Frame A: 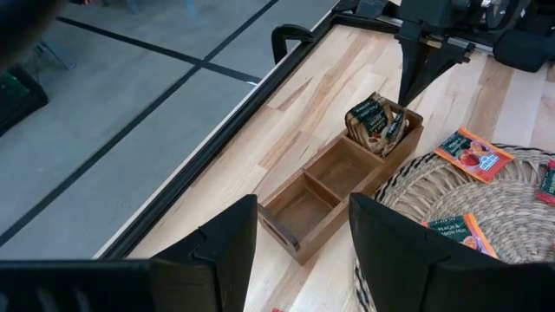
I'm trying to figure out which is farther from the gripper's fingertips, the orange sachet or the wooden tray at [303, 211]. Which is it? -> orange sachet
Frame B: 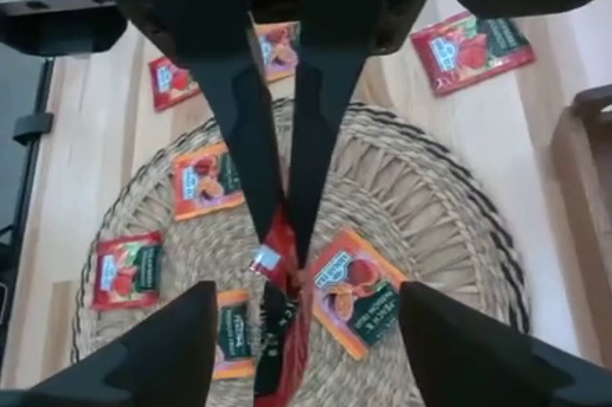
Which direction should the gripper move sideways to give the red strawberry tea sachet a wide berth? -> left
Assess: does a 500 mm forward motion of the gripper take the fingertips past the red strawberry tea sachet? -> Yes.
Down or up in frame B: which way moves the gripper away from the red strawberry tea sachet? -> down
